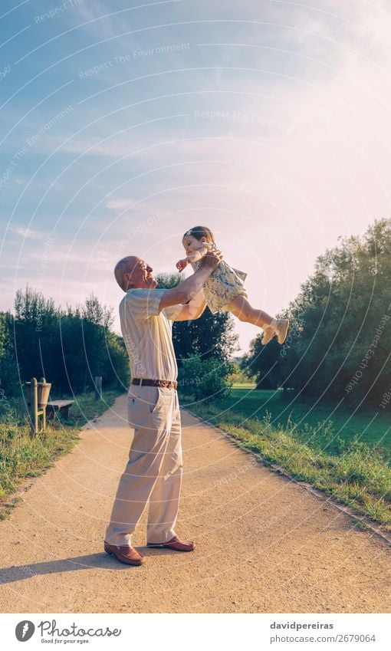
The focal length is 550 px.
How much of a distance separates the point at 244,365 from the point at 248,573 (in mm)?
36484

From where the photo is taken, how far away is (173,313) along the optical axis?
5.82m

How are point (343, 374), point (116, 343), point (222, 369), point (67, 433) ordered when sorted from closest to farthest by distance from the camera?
point (67, 433)
point (222, 369)
point (343, 374)
point (116, 343)

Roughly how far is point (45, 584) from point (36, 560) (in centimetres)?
70

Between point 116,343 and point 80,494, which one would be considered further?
point 116,343

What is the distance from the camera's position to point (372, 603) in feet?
13.8

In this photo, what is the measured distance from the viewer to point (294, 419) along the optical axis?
2345 centimetres

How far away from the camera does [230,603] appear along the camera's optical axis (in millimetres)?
4176

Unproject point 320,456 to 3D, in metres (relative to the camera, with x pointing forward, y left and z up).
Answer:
(10.38, -2.36, -2.47)

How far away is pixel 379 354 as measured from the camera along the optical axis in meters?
26.3

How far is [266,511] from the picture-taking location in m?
7.04

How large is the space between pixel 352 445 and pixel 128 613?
8387mm

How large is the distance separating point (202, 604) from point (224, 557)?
1.15m

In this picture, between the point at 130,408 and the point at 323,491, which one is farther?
the point at 323,491

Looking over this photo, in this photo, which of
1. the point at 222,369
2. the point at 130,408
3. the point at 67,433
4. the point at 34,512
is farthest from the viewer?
the point at 222,369

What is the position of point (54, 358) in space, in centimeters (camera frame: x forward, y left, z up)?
(3609, 921, -216)

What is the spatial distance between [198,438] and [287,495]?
686cm

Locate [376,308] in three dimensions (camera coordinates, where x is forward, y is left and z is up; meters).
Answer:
(26.28, -8.64, 0.80)

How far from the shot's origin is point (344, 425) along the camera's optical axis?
2178 centimetres

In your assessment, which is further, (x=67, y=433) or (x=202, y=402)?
(x=202, y=402)

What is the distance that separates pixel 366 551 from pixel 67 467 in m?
6.23

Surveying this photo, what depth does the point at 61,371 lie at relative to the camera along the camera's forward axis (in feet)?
121

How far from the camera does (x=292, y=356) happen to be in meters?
33.2
